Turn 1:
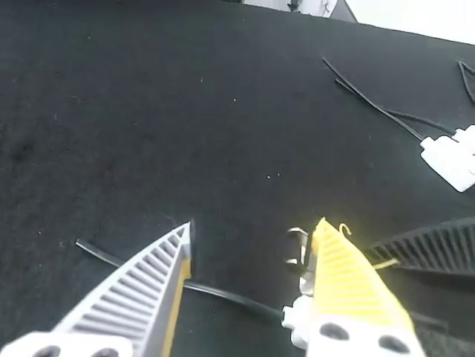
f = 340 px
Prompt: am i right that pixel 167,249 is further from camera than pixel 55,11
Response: no

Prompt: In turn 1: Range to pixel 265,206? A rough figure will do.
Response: 256 millimeters

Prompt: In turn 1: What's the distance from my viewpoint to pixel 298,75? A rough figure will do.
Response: 362 millimeters

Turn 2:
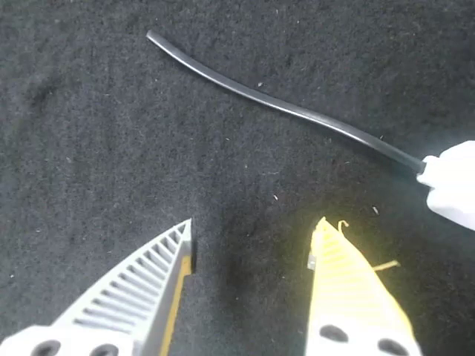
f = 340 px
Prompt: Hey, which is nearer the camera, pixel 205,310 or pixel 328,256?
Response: pixel 328,256

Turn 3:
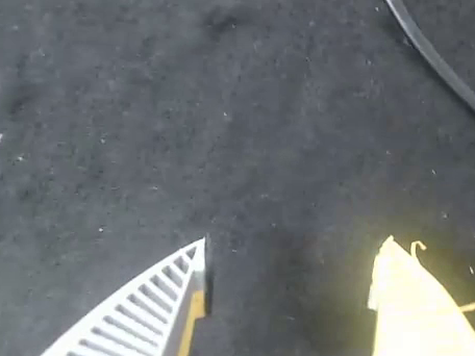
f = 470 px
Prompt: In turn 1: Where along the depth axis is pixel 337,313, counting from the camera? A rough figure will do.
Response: 80 millimeters

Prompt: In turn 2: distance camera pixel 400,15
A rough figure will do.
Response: 151 millimeters

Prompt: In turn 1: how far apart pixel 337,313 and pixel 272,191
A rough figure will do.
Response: 187 millimeters

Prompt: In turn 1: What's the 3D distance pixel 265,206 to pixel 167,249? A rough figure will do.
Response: 156 millimeters

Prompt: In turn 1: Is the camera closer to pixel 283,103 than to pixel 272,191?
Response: no

